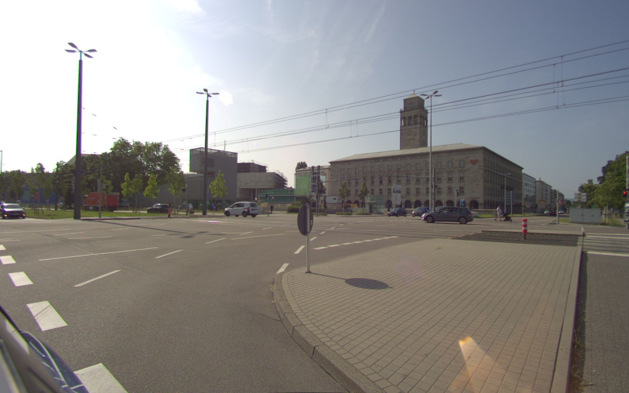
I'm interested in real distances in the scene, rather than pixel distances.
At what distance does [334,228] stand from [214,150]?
5848 centimetres

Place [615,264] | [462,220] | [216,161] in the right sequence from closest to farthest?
[615,264] < [462,220] < [216,161]

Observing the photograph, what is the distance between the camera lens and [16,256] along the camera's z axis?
29.3ft

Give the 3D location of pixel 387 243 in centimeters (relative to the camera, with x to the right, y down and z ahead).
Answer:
(280, 170, 1182)

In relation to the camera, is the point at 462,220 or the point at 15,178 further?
the point at 15,178

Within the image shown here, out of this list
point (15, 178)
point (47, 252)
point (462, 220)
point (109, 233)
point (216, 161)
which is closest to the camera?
point (47, 252)

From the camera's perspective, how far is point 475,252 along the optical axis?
8.78 m

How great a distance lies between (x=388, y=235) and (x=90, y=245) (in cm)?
1189

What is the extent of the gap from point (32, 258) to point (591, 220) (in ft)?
155

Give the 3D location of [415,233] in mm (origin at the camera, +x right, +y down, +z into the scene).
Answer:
(5476, 1912, 16959)

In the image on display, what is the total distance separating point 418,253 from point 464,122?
35.0 feet

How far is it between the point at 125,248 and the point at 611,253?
50.0 ft

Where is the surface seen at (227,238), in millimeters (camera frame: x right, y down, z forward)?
(-3404, 1731, 13610)

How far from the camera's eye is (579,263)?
690cm

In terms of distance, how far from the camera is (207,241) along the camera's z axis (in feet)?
40.6

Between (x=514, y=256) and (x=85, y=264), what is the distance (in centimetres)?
1034

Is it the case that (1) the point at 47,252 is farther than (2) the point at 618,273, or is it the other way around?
(1) the point at 47,252

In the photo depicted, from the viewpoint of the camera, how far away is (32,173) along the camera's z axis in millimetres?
37777

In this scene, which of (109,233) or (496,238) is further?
(109,233)

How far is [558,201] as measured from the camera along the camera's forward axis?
40.1 m

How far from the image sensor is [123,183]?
79.0 metres

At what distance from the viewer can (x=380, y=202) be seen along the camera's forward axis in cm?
7315

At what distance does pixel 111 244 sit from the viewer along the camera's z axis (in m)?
11.4
